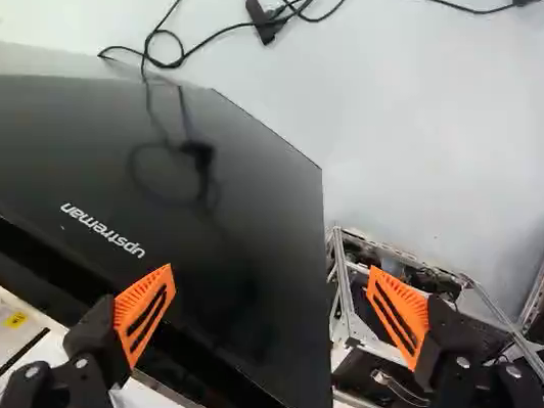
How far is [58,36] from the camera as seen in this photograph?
0.874 m

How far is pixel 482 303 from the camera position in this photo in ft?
2.526

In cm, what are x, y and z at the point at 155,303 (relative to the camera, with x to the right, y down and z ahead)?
(-7.3, 6.2, 14.8)

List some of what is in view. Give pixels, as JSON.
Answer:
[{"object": "fridge door", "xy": [230, 229]}]

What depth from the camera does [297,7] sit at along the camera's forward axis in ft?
2.413

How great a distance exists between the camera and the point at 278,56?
79.4 cm

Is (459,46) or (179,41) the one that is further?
(179,41)

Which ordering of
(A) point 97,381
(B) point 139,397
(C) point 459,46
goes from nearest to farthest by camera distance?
(A) point 97,381 < (C) point 459,46 < (B) point 139,397

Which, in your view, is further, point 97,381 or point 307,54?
point 307,54

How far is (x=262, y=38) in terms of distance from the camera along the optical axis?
2.513ft

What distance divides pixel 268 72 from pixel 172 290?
31.78 inches

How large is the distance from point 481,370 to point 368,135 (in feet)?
2.701

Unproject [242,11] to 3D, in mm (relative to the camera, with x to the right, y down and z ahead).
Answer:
(-88, -575, 762)

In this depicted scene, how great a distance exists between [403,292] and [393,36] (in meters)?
0.840

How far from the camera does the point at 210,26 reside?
2.591ft

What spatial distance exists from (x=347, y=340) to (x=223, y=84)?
83.1 cm

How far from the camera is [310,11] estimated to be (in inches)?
29.03

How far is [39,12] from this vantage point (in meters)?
0.853
